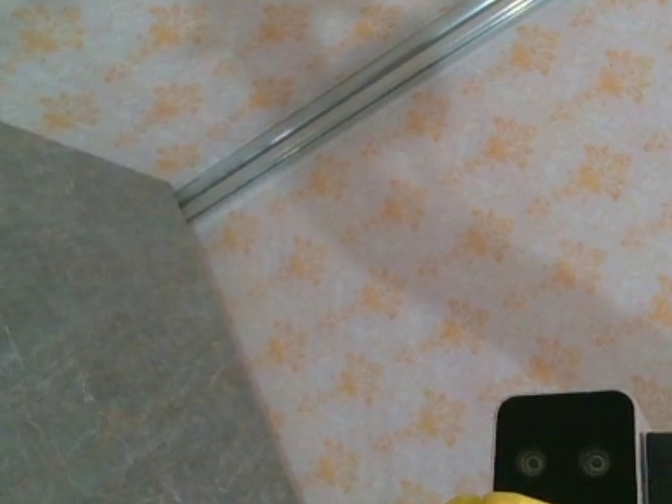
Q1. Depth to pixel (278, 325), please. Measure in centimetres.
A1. 75.3 cm

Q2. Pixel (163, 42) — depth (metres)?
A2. 0.584 m

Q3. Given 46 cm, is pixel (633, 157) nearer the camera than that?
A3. no

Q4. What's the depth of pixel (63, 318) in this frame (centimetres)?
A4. 52.3 cm

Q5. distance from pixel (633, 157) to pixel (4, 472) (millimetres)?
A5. 564 mm

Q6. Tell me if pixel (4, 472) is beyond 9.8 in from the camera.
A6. yes

